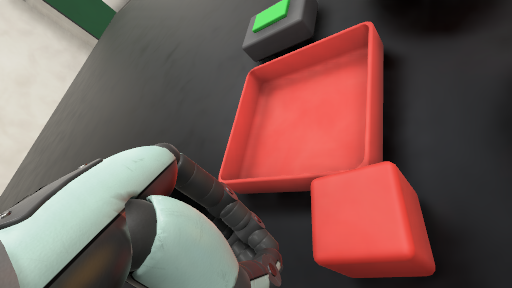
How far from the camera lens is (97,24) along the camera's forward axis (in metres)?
2.66

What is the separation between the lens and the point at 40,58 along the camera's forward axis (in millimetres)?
4587

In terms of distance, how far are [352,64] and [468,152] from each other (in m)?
0.13

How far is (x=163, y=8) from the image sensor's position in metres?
0.91

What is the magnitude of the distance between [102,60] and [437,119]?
51.76 inches

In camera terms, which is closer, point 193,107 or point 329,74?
point 329,74

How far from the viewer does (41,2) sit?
14.683 ft

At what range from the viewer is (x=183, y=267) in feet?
0.24

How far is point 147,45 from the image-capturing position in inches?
31.91

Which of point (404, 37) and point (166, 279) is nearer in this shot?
point (166, 279)

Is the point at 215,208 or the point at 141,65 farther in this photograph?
the point at 141,65

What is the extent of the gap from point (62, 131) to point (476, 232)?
3.909ft

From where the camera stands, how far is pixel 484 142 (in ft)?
0.54

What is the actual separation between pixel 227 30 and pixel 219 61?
7.7cm

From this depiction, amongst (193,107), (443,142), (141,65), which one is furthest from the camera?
(141,65)

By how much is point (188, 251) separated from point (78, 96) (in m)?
1.31

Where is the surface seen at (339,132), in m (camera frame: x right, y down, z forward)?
(0.069, -0.009, 0.232)

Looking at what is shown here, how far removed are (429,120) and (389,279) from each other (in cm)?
10.8

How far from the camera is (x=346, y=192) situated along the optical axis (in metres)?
0.15

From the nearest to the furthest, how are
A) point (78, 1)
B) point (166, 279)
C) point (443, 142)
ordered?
point (166, 279), point (443, 142), point (78, 1)

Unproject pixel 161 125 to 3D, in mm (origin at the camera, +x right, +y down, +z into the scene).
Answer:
(-161, -31, 477)

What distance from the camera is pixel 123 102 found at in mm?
690

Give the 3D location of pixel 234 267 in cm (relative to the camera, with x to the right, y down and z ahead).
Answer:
(-0.7, 3.9, 8.8)
